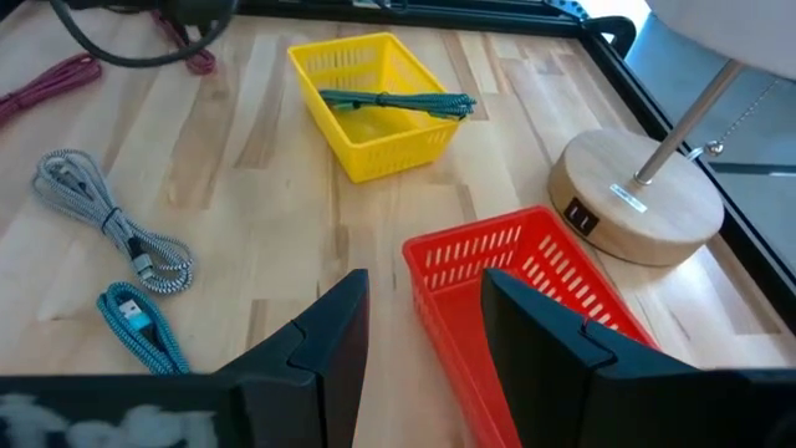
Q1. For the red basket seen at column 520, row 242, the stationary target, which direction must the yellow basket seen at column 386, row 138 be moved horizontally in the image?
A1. right

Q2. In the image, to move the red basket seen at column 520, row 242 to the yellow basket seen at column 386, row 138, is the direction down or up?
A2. up

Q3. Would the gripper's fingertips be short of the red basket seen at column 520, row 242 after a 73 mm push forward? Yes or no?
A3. yes

